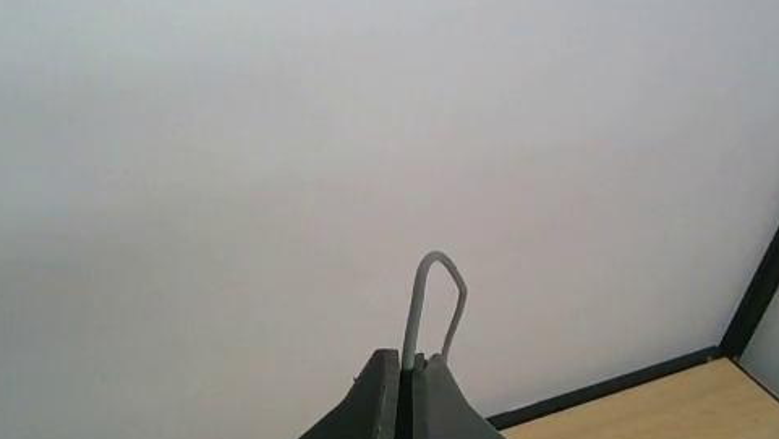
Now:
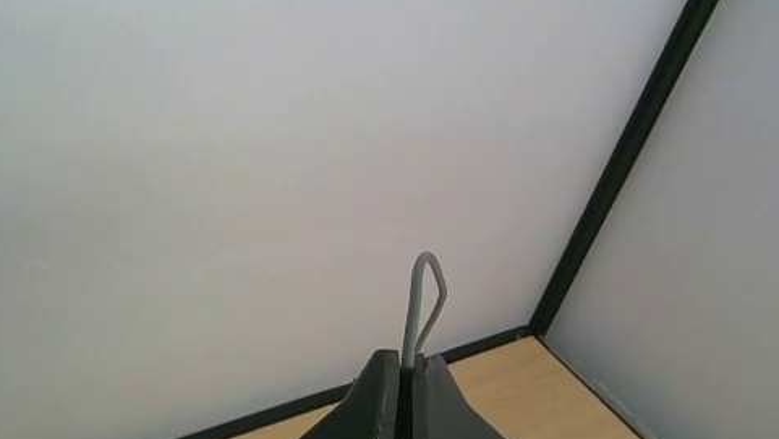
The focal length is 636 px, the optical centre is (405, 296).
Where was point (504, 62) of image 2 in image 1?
[684, 65]
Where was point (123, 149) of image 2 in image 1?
[308, 187]
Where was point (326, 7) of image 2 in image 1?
[493, 32]
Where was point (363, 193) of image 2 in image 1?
[535, 214]
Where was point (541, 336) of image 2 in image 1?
[736, 358]
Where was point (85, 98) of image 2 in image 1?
[274, 143]
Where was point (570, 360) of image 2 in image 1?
[772, 385]
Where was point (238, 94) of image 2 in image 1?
[411, 126]
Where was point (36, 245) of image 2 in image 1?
[235, 279]
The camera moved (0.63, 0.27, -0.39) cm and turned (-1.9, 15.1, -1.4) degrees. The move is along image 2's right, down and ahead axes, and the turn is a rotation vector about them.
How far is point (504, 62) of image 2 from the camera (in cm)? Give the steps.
Same point in image 1: (684, 65)
Lens distortion: small
Corrected for the turn = (684, 65) rotated by (1.9, -15.1, 1.4) degrees = (508, 64)
Parallax in x = 508 − 504 = 4 px, too small to triangulate
Depth ≈ 72.2 cm
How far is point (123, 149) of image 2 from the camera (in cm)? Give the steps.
Same point in image 1: (308, 187)
Lens distortion: small
Corrected for the turn = (308, 187) rotated by (1.9, -15.1, 1.4) degrees = (127, 151)
Parallax in x = 127 − 123 = 4 px, too small to triangulate
Depth ≈ 52.4 cm
